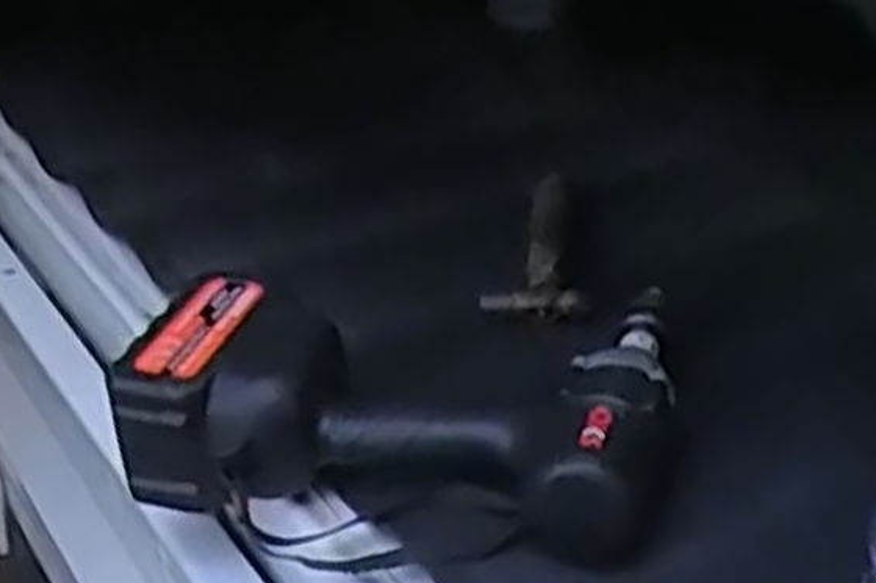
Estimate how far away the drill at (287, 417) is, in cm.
58.1
